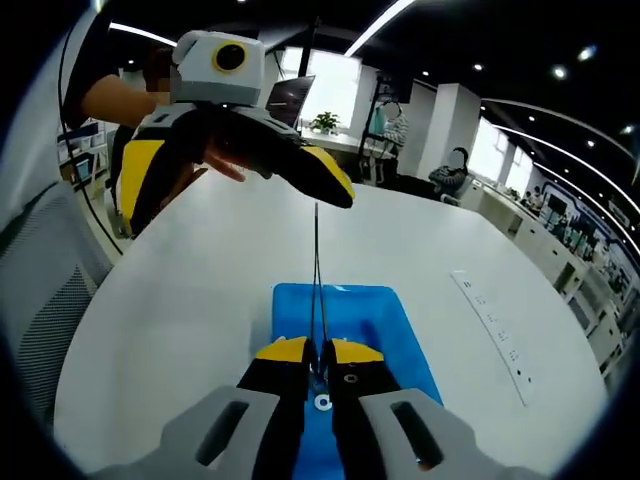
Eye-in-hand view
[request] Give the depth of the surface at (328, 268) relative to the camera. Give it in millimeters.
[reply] 298 mm
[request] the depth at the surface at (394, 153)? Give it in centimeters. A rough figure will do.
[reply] 223 cm
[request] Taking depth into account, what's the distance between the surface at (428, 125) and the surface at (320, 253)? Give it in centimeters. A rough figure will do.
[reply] 482 cm
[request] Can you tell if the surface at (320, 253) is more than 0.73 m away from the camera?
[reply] no
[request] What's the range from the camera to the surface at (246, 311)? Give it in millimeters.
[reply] 211 mm
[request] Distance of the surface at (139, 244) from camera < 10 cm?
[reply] no
